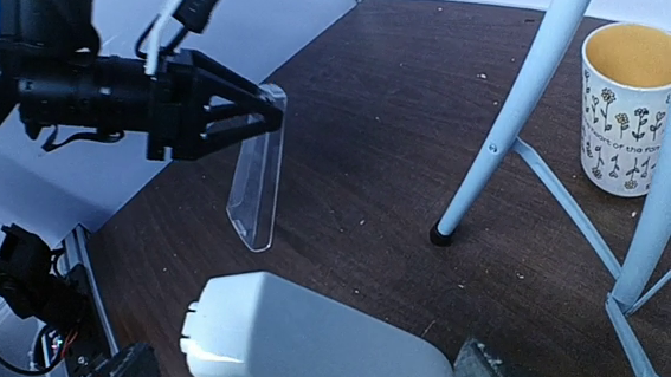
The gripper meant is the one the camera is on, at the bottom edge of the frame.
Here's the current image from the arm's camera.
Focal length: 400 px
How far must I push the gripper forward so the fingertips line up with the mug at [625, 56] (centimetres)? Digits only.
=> 19.1
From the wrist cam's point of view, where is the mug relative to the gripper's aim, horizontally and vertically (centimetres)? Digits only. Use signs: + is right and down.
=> [26.1, -6.0]
